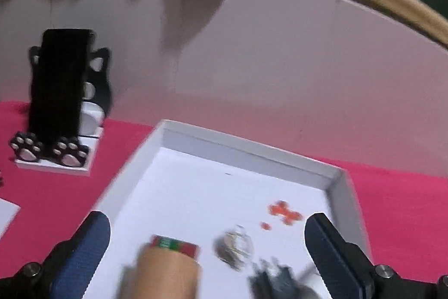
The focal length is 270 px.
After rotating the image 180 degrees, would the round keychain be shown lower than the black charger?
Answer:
Yes.
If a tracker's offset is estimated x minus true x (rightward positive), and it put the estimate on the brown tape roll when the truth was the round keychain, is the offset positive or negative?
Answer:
Negative.
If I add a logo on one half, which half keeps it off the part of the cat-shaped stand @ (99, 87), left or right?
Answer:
Right.
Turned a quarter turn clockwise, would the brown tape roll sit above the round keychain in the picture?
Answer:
Yes.
